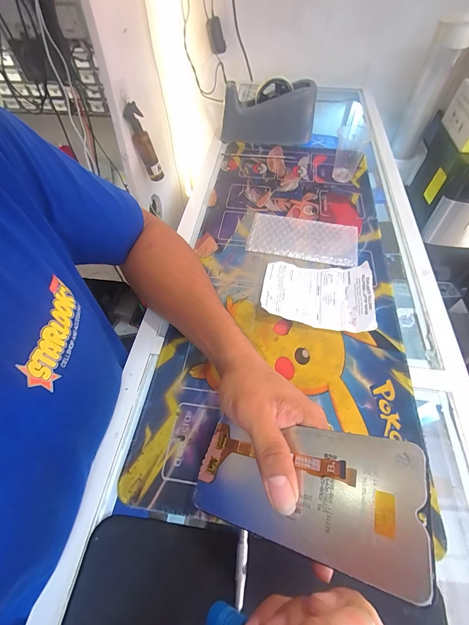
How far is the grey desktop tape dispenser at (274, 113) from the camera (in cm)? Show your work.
Endpoints: (223, 112), (314, 112)
Physical size: about 19.7 cm
Apparent size = 314 - 223 = 91 px
Focal length: about 280 px
Depth = focal length * physical size / apparent size = 280 * 19.7 / 91 = 60.6 cm
